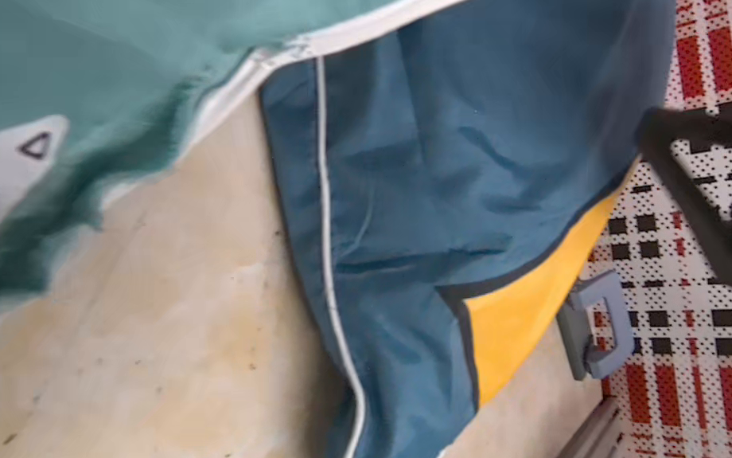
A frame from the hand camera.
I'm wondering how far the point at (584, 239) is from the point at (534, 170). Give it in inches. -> Around 1.9 inches, point to point.
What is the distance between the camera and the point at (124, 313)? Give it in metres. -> Roughly 0.175 metres.
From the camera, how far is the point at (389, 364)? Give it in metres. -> Maybe 0.209 metres.
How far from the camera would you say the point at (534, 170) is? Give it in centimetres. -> The camera is 21.4 centimetres from the point at (534, 170).
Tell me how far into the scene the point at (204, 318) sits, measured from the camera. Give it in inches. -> Maybe 7.8 inches.
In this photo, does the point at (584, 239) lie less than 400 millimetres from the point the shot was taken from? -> yes
